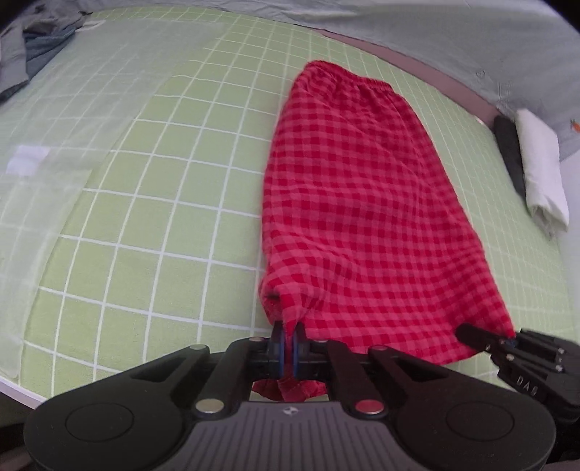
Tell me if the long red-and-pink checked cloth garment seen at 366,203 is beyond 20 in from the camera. no
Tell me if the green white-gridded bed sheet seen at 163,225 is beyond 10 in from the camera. no
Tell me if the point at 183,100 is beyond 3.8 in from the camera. yes
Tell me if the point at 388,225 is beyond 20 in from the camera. no
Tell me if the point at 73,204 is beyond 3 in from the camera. yes
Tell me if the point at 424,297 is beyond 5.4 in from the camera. yes
